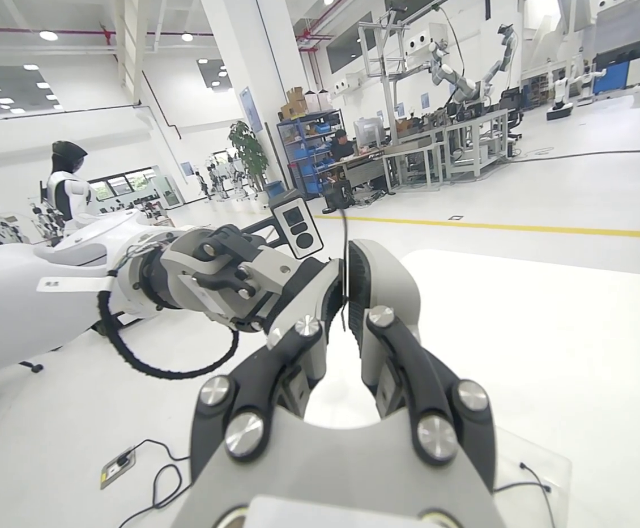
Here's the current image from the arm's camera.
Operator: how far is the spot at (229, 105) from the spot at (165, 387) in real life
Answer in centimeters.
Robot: 714.1 cm
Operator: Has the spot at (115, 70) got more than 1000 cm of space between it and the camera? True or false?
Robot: false
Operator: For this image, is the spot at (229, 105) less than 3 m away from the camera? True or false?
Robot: false
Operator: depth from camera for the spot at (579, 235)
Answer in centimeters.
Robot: 162.4 cm
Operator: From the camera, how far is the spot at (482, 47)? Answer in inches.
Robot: 169.7 in
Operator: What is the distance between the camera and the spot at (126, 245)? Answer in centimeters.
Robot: 22.3 cm
